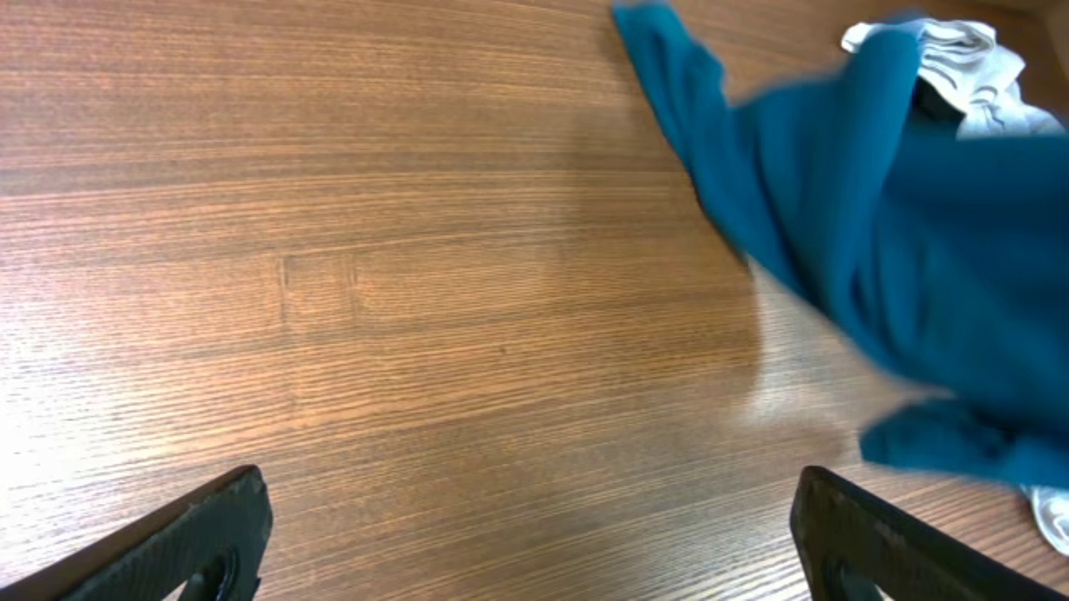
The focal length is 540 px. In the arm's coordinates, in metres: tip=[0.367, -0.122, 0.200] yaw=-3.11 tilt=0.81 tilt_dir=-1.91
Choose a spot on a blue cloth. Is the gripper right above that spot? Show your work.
Blue cloth: pixel (904, 222)
Where the gripper would land: (390, 470)
Error right in the image ≈ 0.258 m
Error up in the image ≈ 0.135 m
Image right, in the arm's axes = (cos(yaw), sin(yaw)) = (cos(-3.11), sin(-3.11)) = (-1.000, -0.032)
Image up, in the arm's axes = (-sin(yaw), cos(yaw)) = (0.032, -1.000)
Move = error right × image right + error up × image up = 0.258 × (-1.000, -0.032) + 0.135 × (0.032, -1.000) = (-0.254, -0.143) m
New position = tip + move = (0.367, -0.122) + (-0.254, -0.143) = (0.113, -0.265) m
Length of the move = √((-0.254)² + (-0.143)²) = 0.291 m
Lined up (within 0.02 m)? 0.291 ≥ 0.02, so no
